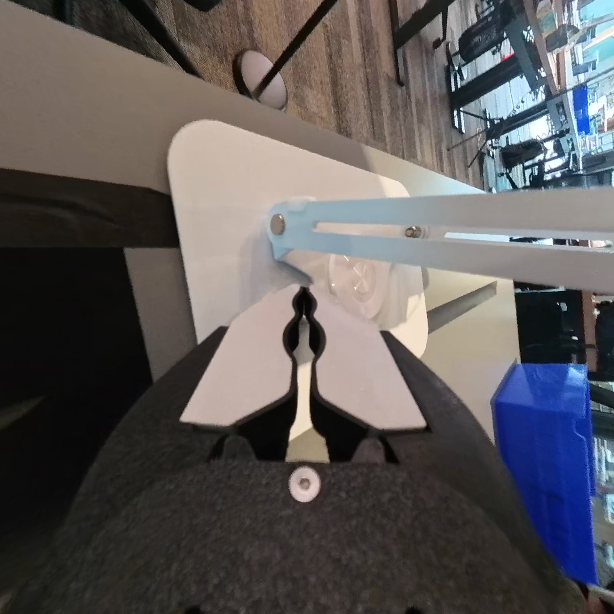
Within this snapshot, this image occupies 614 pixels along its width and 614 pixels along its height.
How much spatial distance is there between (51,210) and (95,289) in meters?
0.029

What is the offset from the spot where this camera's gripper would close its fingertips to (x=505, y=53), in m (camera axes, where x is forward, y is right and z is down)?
(3.742, 2.989, -3.813)

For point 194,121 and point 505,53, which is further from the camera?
point 505,53

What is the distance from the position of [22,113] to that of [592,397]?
2147mm

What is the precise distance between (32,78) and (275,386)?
129 mm

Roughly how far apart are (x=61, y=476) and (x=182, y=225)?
9.9 cm

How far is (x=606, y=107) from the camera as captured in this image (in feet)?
11.936

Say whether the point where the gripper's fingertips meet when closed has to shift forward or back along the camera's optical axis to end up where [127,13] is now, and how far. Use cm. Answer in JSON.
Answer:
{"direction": "forward", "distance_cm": 60.0}

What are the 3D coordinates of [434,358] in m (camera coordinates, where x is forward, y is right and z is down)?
(0.283, 0.140, 0.057)

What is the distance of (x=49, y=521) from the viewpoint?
8.3cm

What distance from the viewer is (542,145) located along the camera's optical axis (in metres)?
3.469

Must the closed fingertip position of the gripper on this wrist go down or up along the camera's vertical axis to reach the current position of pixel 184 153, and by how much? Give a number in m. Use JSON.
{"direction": "up", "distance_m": 0.058}

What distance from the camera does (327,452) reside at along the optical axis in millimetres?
168

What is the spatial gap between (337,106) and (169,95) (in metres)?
1.590

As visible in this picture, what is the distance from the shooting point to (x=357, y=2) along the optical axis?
4.966ft

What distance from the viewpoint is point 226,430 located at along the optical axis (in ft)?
0.204

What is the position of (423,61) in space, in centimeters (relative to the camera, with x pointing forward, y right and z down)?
(208.7, 94.7, -199.1)

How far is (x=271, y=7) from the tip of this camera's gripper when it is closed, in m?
1.588

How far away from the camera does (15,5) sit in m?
0.084

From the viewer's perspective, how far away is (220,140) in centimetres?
12.5

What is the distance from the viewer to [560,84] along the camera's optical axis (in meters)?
2.018

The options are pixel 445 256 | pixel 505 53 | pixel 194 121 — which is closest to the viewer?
pixel 445 256

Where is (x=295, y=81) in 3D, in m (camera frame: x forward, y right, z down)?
(1.166, -0.053, -1.020)

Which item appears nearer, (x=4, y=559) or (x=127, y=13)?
(x=4, y=559)

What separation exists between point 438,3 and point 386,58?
350mm

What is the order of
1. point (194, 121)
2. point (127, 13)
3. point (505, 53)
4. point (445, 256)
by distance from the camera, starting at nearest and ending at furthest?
point (445, 256) < point (194, 121) < point (127, 13) < point (505, 53)

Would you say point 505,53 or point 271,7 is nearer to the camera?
point 271,7
